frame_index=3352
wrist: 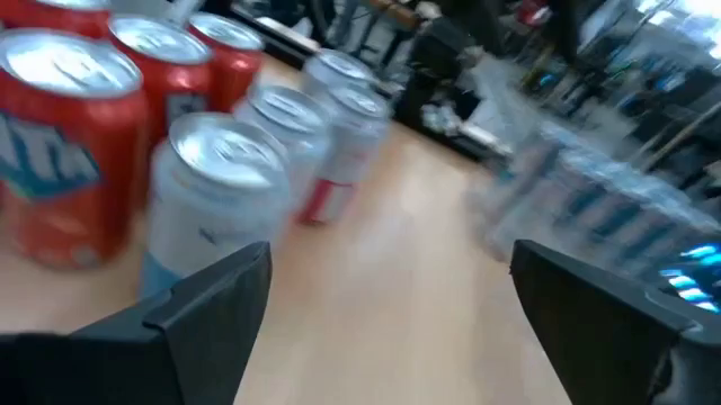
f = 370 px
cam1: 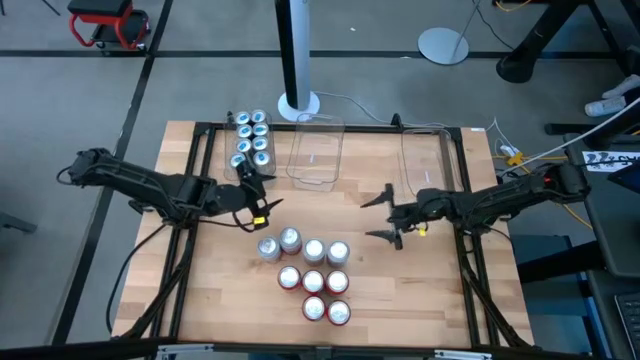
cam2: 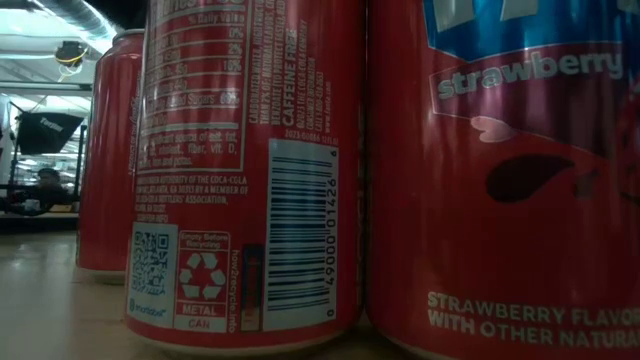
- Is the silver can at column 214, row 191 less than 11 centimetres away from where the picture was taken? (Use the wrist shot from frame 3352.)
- no
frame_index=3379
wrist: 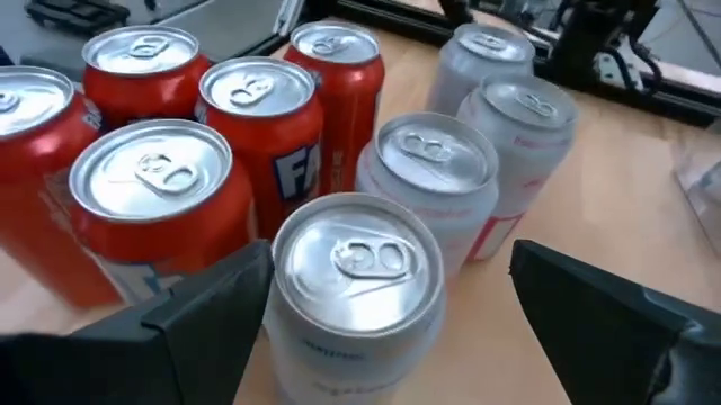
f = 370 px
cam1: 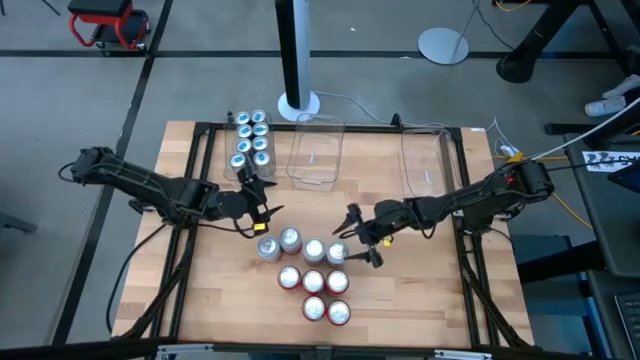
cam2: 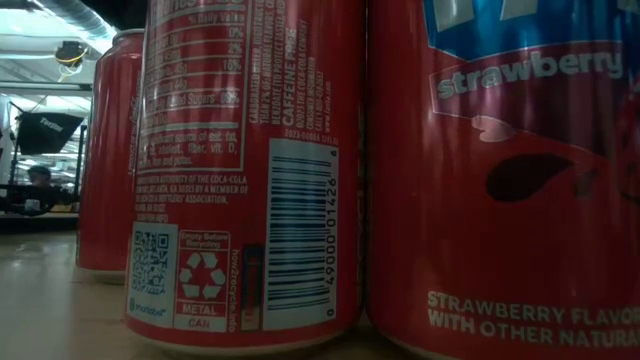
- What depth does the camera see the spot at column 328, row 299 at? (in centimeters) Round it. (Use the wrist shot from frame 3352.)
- 29 centimetres
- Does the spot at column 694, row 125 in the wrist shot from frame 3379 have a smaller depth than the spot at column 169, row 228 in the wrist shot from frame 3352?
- no
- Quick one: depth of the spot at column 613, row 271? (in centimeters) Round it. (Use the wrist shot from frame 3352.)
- 45 centimetres
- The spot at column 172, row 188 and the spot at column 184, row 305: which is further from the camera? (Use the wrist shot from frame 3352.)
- the spot at column 172, row 188
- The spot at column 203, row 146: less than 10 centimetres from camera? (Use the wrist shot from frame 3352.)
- no
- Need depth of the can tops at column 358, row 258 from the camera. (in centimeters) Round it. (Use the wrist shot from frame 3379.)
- 12 centimetres
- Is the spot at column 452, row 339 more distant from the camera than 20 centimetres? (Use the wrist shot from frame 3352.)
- yes
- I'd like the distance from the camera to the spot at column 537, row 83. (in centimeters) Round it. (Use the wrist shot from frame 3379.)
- 21 centimetres
